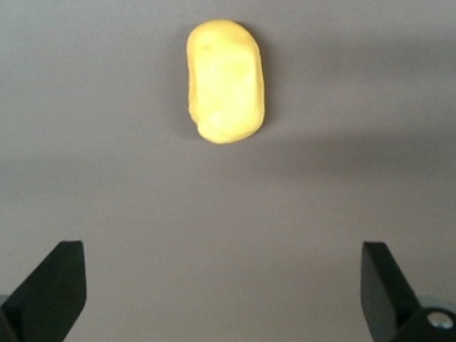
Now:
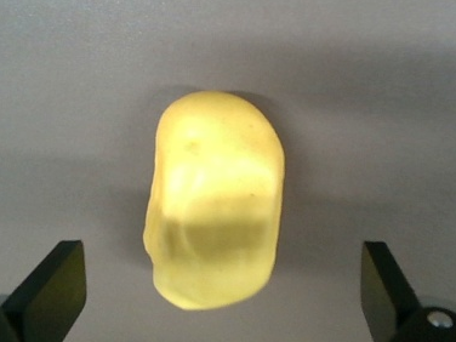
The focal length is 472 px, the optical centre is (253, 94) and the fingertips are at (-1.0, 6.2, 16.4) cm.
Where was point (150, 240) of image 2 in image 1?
[190, 110]
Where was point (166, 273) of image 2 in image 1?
[200, 123]
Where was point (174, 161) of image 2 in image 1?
[198, 58]
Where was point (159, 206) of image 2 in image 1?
[194, 87]
